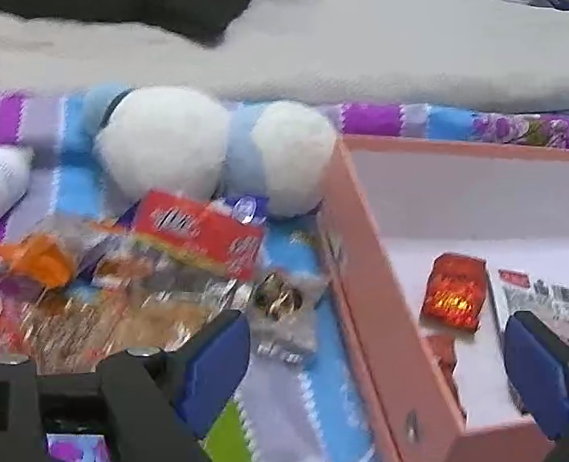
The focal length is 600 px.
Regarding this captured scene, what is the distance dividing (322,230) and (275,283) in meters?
0.086

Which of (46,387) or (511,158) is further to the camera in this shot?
(511,158)

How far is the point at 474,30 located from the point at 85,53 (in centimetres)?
62.9

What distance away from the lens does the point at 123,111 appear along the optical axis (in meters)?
0.547

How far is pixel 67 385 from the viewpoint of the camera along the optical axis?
97mm

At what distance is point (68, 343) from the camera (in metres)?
0.418

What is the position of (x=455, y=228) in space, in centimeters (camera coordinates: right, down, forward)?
(17.1, -0.2, 58.9)

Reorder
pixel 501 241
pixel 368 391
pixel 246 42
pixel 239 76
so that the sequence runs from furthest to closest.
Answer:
pixel 246 42 > pixel 239 76 > pixel 501 241 > pixel 368 391

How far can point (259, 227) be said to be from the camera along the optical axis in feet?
1.608

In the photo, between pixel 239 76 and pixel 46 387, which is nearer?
pixel 46 387

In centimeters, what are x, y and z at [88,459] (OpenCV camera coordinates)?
(-13.0, 14.7, 35.6)

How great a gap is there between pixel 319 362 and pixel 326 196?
15.6cm

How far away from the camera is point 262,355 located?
0.450 m

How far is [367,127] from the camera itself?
681 mm

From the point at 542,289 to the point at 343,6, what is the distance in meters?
0.615

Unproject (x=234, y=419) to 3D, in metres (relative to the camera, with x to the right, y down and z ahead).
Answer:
(-0.037, 0.131, 0.405)

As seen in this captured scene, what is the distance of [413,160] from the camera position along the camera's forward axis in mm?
530

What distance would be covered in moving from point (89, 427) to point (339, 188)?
40.9 cm

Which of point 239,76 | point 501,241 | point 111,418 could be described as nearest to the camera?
point 111,418

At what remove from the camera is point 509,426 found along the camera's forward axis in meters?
0.284

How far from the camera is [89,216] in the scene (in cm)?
54.8

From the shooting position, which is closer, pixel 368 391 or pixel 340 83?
pixel 368 391

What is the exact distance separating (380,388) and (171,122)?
29.5 cm
